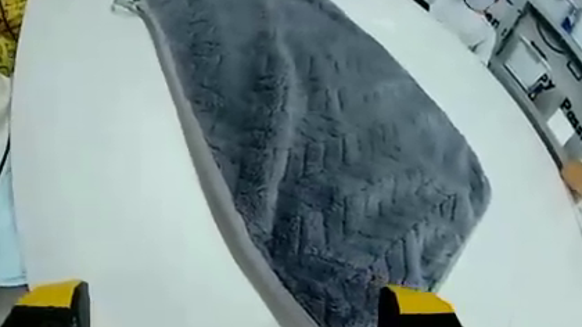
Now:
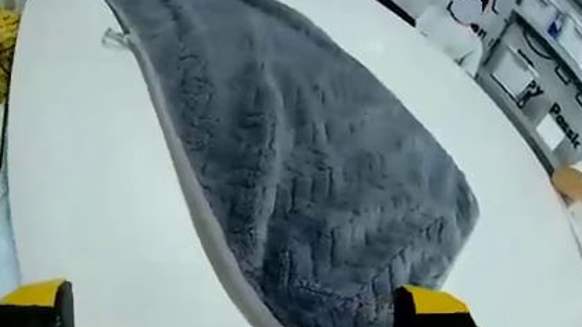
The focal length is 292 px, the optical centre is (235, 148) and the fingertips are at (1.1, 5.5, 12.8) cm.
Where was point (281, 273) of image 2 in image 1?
[291, 239]
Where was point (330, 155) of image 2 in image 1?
[343, 123]
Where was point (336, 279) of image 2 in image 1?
[348, 248]
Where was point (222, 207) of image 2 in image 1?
[231, 167]
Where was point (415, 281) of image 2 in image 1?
[427, 258]
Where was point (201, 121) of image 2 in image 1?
[211, 82]
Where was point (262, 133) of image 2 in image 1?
[274, 96]
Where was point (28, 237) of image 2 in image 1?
[36, 218]
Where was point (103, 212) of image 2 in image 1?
[107, 172]
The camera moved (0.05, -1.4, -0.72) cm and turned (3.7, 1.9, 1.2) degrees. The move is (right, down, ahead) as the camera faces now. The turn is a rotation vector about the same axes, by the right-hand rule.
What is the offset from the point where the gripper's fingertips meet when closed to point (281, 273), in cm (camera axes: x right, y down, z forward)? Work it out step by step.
In image 1: (291, 239)
Lens distortion: too large to triangulate
Depth by eye ≈ 16.4 cm
Right of the camera ≈ 2.8 cm
Down from the camera ≈ 7.5 cm
Offset = (right, down, depth) - fingertips = (2.8, 7.5, 16.4) - (1.1, 5.5, 12.8) = (1.7, 2.0, 3.6) cm
Between the fingers? no
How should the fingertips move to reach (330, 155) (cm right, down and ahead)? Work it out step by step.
In image 1: (343, 123)
Lens distortion: too large to triangulate
Depth by eye ≈ 24.4 cm
Right of the camera ≈ 8.3 cm
Down from the camera ≈ 0.6 cm
Offset = (right, down, depth) - fingertips = (8.3, 0.6, 24.4) - (1.1, 5.5, 12.8) = (7.2, -4.9, 11.6) cm
Between the fingers? no
